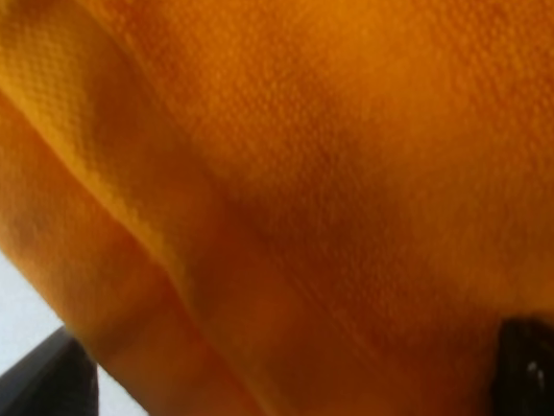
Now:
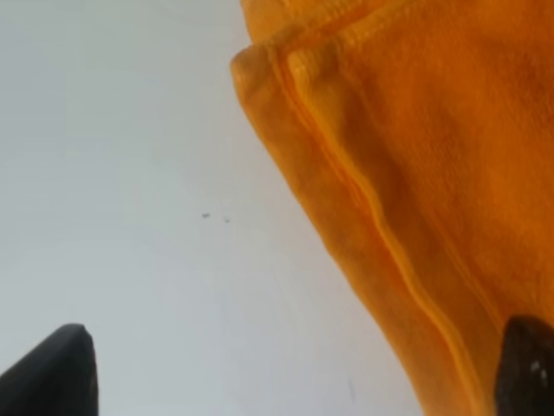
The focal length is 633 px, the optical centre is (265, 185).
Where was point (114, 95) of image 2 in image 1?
out of view
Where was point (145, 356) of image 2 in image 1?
out of view
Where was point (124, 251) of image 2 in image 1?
out of view
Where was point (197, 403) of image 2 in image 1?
out of view
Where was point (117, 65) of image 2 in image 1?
out of view
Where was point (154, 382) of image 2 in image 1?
out of view
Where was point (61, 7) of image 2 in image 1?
out of view
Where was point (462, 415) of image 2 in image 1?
out of view
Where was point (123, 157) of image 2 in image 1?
out of view
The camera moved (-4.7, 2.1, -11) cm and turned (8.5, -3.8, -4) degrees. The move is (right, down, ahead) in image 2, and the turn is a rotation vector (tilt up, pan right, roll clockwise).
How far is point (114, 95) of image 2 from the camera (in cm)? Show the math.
Match in image 1: out of view, so can't triangulate
Depth by eye ~ 27.8 cm
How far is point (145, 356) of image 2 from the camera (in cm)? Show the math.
Match in image 1: out of view, so can't triangulate
Depth by eye ~ 28.2 cm
